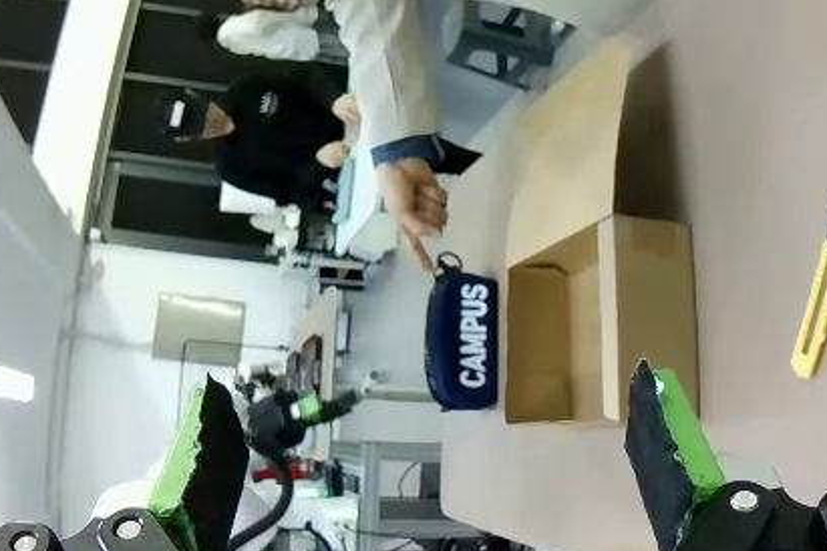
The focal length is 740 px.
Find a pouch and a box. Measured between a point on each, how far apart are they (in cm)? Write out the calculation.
Pouch: at (463, 342), depth ≈ 105.5 cm
Box: at (606, 316), depth ≈ 61.5 cm
Difference across the image ≈ 15.6 cm
Depth difference = 105.5 − 61.5 = 44.0 cm
Total distance = √(difference across the image² + depth difference²) = √(15.6² + 44.0²) = 46.7 cm
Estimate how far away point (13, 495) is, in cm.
387.6
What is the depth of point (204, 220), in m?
6.139
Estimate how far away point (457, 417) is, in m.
1.181
